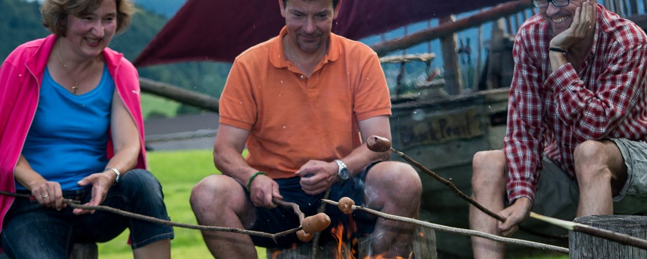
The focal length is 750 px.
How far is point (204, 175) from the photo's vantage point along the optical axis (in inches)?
955

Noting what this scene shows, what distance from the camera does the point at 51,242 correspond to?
2865 mm

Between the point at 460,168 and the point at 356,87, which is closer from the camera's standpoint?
the point at 356,87

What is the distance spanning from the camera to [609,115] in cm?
280

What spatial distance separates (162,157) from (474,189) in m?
26.1

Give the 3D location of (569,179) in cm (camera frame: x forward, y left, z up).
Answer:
(307, -100, -20)

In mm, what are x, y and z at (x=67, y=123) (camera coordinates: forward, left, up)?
(3113, 1058, 24)

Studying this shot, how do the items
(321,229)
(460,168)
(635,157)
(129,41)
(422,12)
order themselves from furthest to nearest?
1. (129,41)
2. (422,12)
3. (460,168)
4. (635,157)
5. (321,229)

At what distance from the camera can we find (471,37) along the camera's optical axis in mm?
8232

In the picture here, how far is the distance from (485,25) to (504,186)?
5.90 meters

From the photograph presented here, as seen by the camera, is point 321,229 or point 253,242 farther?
point 253,242

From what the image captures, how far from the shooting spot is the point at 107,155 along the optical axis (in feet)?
10.7

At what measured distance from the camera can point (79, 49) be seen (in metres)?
3.13

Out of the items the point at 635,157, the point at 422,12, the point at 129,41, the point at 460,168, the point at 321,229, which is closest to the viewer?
the point at 321,229

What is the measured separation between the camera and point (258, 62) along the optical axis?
325cm

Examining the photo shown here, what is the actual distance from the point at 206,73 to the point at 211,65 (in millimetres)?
4258

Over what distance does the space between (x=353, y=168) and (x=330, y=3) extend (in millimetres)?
688

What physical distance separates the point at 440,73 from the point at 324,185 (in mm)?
5569

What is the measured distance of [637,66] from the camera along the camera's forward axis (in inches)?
113

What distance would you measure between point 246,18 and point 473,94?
9.20 feet

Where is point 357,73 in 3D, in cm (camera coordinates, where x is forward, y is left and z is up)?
(320, -14, 24)

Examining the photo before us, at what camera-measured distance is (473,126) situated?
6.40 m
